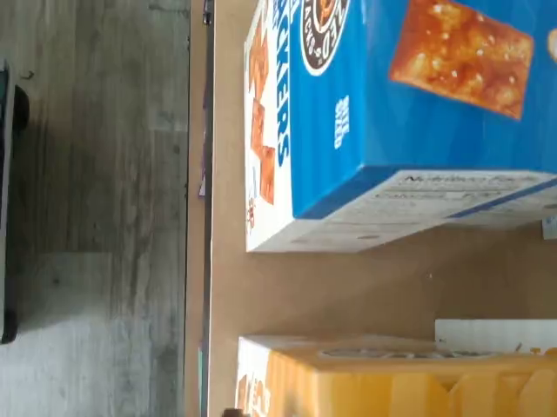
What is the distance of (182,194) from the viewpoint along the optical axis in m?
1.04

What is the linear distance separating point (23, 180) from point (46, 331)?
28.2 centimetres

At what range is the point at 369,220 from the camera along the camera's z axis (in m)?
0.20

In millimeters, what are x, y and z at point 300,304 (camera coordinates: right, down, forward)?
(9, 54, 325)

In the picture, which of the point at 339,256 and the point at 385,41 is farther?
the point at 339,256

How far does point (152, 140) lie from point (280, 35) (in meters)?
0.86

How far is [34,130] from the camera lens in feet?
3.29

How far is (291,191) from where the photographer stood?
0.20 meters

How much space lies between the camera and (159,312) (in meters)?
0.99

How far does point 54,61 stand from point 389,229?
996 mm

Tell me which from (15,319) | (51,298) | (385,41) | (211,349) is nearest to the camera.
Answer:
(385,41)

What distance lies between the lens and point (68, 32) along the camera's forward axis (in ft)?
3.45

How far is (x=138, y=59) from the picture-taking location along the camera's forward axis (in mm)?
1073

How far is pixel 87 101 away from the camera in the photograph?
1036mm

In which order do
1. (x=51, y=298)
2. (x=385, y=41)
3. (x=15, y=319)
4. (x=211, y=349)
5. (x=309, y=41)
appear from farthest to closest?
(x=51, y=298), (x=15, y=319), (x=211, y=349), (x=309, y=41), (x=385, y=41)

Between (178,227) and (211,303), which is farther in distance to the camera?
(178,227)

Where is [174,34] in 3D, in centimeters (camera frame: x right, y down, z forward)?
(-23.2, -38.3, 109.9)

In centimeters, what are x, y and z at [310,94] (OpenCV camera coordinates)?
(0.8, -4.2, 17.9)

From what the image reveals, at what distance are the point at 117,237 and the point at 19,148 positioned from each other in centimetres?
24.5

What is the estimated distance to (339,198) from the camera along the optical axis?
0.16 metres

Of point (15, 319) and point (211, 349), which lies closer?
point (211, 349)

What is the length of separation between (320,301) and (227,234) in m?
0.07

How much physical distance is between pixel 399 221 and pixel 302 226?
0.04 metres
